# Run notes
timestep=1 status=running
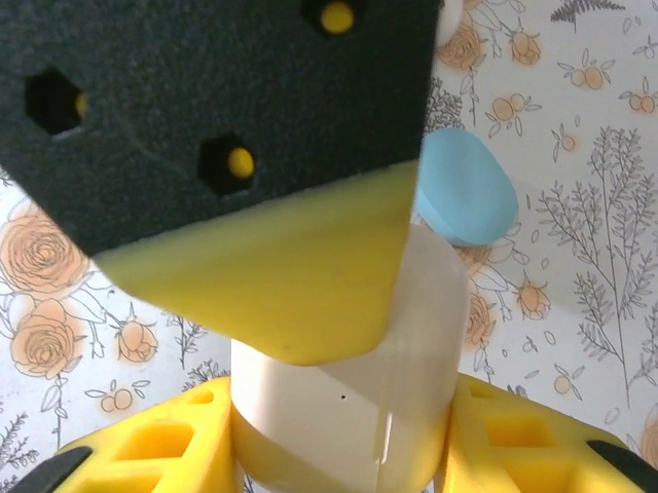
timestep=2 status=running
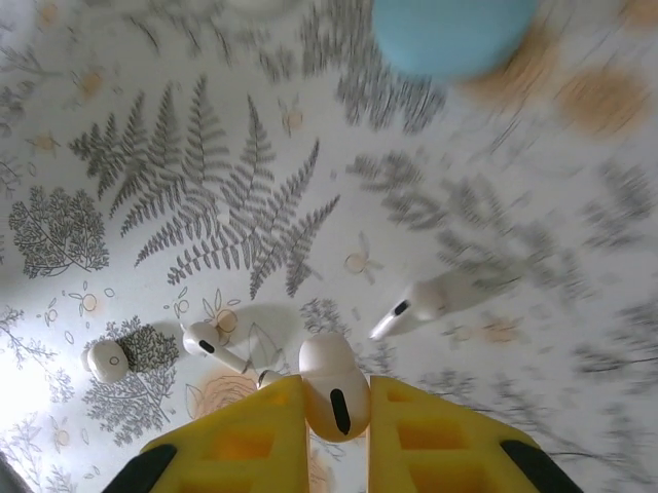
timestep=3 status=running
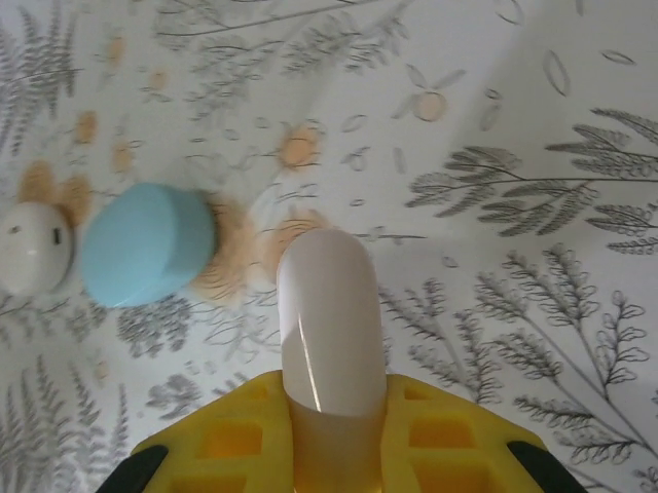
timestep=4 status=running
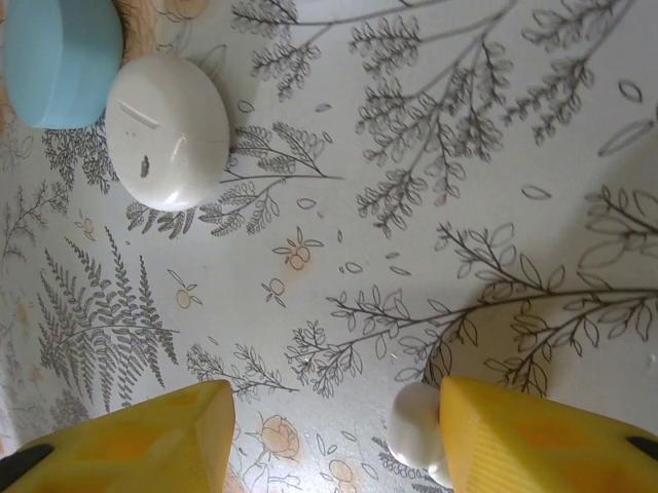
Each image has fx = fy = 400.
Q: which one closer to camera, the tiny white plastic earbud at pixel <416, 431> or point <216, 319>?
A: The tiny white plastic earbud at pixel <416, 431>.
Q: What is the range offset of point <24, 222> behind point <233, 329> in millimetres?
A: 88 millimetres.
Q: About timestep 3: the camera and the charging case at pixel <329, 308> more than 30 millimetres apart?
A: Yes.
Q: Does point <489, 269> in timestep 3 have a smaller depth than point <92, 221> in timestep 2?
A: Yes.
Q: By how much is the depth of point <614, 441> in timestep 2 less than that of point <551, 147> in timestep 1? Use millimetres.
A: 76 millimetres.
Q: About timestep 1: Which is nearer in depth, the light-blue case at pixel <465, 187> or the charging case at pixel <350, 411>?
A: The charging case.
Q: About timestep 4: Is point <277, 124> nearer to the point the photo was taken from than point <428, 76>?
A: No.
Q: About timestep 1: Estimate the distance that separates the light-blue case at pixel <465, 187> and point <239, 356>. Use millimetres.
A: 145 millimetres.
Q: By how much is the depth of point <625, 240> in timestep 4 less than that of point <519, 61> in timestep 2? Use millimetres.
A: 85 millimetres.
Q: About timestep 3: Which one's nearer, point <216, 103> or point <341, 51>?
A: Point <341, 51>.
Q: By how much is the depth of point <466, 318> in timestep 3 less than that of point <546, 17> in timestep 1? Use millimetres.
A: 111 millimetres.
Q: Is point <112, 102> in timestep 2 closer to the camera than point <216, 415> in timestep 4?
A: No.
